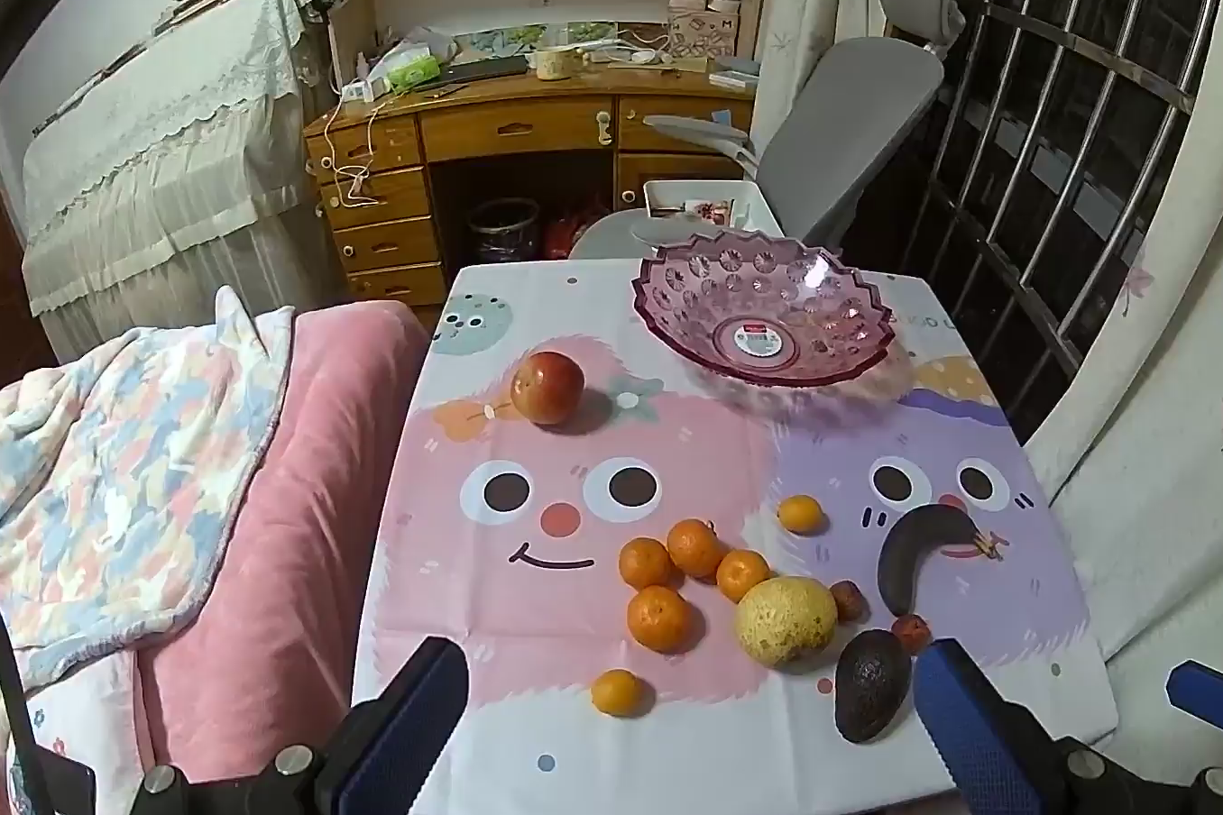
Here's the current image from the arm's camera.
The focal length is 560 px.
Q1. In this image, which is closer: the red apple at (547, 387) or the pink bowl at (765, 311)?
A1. The red apple is nearer the lens.

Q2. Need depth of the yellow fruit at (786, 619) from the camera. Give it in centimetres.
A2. The camera is 36.3 cm from the yellow fruit at (786, 619).

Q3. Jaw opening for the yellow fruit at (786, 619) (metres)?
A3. My estimate is 0.073 m.

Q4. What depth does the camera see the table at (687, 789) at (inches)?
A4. It's roughly 13.9 in from the lens.

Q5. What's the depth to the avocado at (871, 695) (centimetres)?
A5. The camera is 35.7 cm from the avocado at (871, 695).

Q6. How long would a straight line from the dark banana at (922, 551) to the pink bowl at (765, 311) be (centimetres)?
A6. Roughly 34.3 cm.

